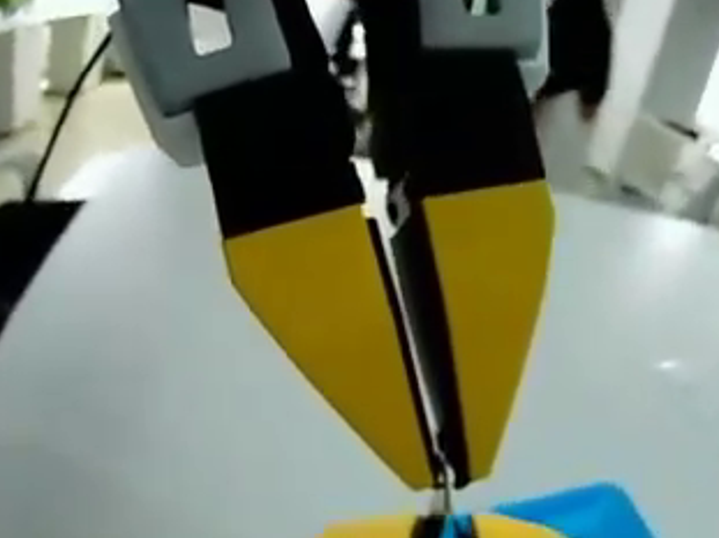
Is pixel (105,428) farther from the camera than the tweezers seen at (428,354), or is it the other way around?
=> Pixel (105,428)
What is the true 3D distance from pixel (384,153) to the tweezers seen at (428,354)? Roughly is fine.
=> 4 centimeters
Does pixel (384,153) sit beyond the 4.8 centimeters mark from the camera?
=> Yes
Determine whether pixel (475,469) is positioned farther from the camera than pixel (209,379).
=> No
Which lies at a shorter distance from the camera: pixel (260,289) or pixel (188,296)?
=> Pixel (260,289)
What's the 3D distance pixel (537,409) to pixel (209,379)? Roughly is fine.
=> 24 centimeters
